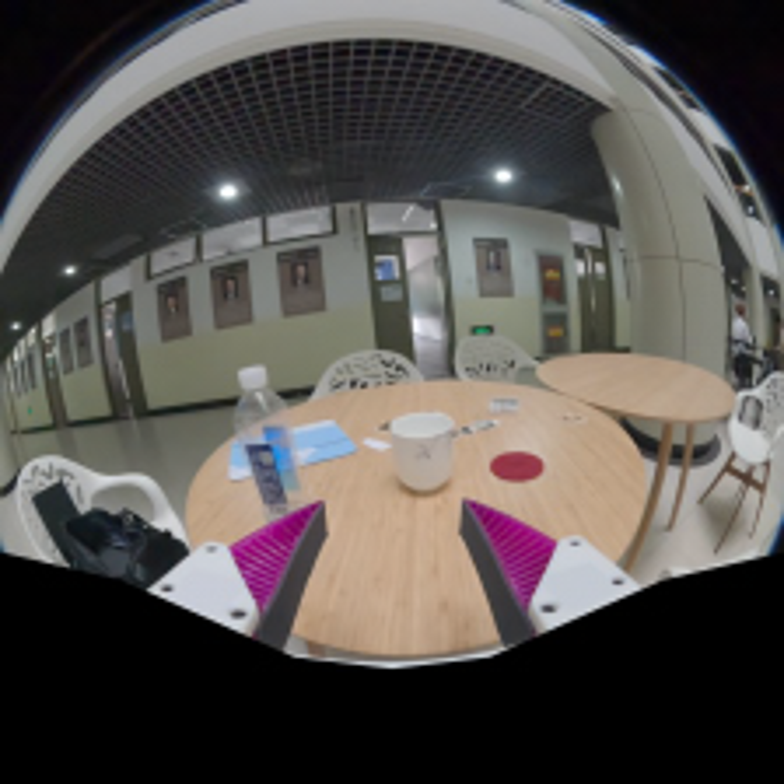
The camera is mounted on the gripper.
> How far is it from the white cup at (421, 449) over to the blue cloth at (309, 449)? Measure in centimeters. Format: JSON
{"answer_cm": 29.4}
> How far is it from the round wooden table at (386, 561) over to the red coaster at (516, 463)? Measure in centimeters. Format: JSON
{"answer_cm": 27.4}
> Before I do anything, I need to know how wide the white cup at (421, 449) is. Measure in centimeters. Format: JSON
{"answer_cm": 7.4}
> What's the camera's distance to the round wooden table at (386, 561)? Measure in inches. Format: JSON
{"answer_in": 11.6}
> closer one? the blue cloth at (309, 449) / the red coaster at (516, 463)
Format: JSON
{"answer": "red coaster"}
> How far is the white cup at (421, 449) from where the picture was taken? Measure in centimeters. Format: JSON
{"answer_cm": 38.5}
